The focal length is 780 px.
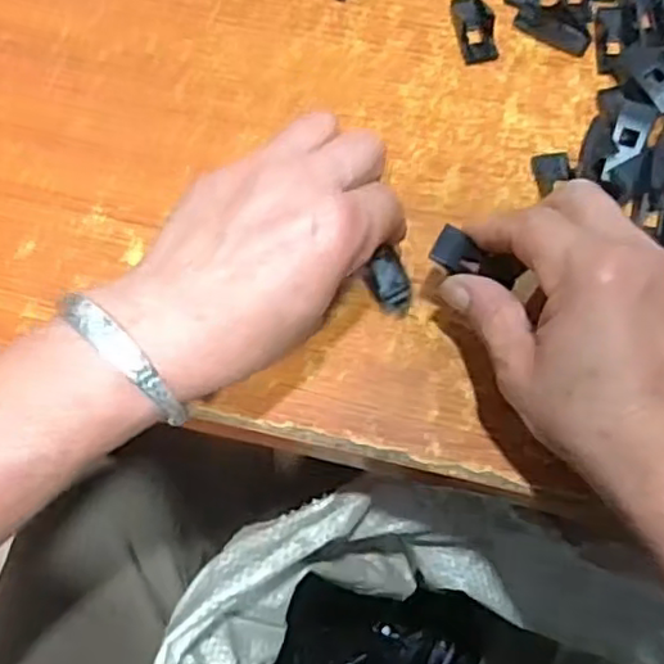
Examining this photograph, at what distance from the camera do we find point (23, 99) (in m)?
0.413

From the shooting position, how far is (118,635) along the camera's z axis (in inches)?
16.58

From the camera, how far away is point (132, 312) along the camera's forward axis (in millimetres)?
279

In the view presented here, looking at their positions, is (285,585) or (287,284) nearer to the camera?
(287,284)

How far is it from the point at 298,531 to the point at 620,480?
0.188 meters

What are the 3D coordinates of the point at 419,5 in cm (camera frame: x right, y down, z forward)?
(4.6, -17.8, 44.7)

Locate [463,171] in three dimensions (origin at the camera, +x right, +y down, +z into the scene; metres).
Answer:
(0.065, -0.080, 0.407)

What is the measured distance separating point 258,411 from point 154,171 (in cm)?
14.0

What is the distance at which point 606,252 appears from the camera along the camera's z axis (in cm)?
28.6

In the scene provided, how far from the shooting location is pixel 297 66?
1.405 feet

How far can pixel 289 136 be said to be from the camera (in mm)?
324

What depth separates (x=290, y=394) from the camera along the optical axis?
0.358 meters

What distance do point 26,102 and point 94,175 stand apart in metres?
0.061

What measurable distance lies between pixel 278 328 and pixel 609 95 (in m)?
0.241

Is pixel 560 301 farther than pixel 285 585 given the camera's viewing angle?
No

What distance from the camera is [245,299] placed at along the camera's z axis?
28.5cm

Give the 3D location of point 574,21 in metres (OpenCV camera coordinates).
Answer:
(0.128, -0.165, 0.441)

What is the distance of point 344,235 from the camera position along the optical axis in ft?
0.965

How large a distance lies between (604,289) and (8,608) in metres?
0.385

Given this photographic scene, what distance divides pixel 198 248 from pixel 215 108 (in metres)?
0.154
